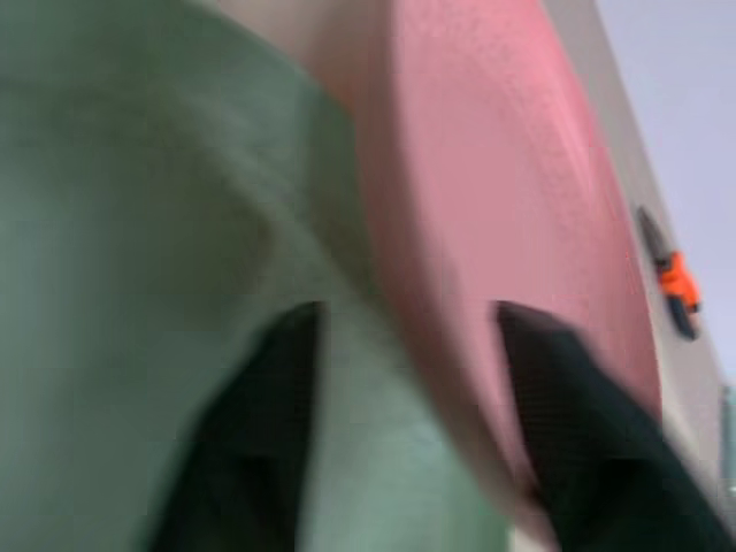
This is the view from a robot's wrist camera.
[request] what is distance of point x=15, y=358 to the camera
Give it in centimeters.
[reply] 7.7 centimeters
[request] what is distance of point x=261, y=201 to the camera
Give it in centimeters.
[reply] 11.5 centimeters
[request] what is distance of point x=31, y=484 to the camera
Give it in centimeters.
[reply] 7.5 centimeters
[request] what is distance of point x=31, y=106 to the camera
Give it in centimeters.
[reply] 8.4 centimeters
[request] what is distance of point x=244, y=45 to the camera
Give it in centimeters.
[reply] 11.2 centimeters
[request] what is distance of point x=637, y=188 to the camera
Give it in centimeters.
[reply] 44.9 centimeters
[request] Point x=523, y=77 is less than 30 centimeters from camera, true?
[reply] Yes
